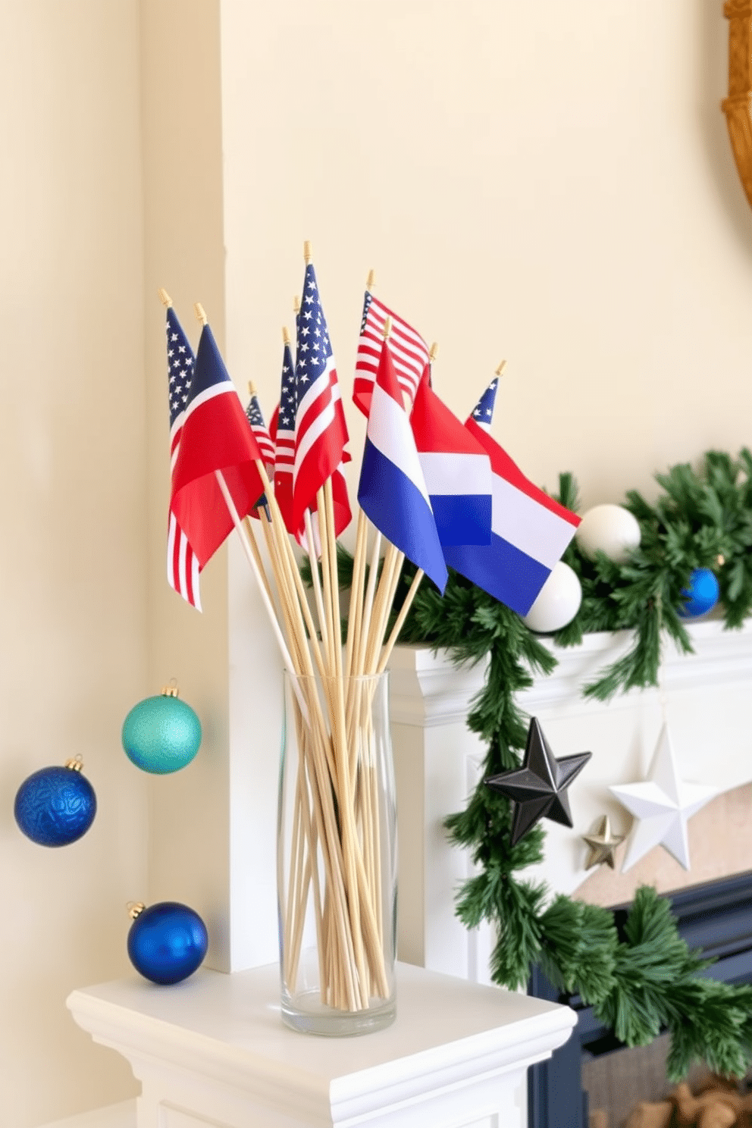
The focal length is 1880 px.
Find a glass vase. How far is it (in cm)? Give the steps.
Pixel: (338, 855)
Edge pixels: (335, 679), (338, 1035)
Apparent size = √((338 - 335)² + (1035 - 679)²) = 356 px
Real size ≈ 26.3 cm
Distance from the camera = focal length × real size / apparent size = 1880 × 26.3 / 356 = 138.9 cm
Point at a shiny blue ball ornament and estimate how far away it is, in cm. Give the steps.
Pixel: (161, 733)
Edge pixels: (148, 771), (176, 689)
Apparent size = √((176 - 148)² + (771 - 689)²) = 87 px
Real size ≈ 6.7 cm
Distance from the camera = focal length × real size / apparent size = 1880 × 6.7 / 87 = 144.8 cm
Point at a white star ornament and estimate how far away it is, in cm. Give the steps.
Pixel: (662, 806)
Edge pixels: (624, 872), (666, 727)
Apparent size = √((666 - 624)² + (872 - 727)²) = 151 px
Real size ≈ 14.1 cm
Distance from the camera = focal length × real size / apparent size = 1880 × 14.1 / 151 = 175.5 cm
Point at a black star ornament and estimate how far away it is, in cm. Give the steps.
Pixel: (539, 784)
Edge pixels: (515, 845), (537, 718)
Apparent size = √((537 - 515)² + (845 - 718)²) = 129 px
Real size ≈ 10.5 cm
Distance from the camera = focal length × real size / apparent size = 1880 × 10.5 / 129 = 153.0 cm
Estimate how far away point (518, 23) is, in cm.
175.4
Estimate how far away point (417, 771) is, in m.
1.59
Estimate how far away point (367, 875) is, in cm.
139.2
